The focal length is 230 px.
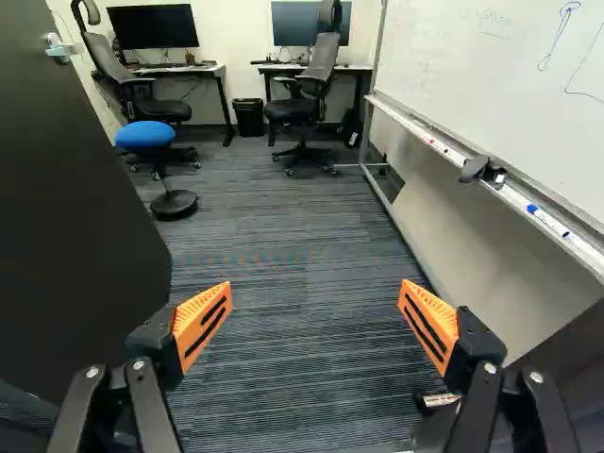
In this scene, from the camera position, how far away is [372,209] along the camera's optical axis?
5.685ft

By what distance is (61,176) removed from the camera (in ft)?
1.757

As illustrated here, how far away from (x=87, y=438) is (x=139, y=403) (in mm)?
19

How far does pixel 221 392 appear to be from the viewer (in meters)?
0.825

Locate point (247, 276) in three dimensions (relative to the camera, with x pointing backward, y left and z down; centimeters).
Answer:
(-123.1, 34.7, 22.3)

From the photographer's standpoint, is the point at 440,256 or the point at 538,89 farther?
the point at 440,256

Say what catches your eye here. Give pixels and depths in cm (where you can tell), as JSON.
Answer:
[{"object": "whiteboard", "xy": [492, 57], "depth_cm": 69.6}, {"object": "swivel chair", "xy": [317, 75]}, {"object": "carpet", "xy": [282, 237], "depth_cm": 148.2}, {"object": "dark door", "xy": [75, 208], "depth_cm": 56.0}]

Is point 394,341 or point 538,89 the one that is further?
point 394,341

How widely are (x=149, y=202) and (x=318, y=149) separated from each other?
1696 mm

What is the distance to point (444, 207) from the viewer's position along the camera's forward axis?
1159 mm

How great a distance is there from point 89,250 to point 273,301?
0.730 meters

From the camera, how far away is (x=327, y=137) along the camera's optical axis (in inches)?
117.66

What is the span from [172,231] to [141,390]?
1.648 metres

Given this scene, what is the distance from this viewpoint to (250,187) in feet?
6.439

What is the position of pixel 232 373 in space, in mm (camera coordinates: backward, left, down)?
(-875, 307, 539)

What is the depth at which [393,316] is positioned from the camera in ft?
3.505

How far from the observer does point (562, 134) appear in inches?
20.31
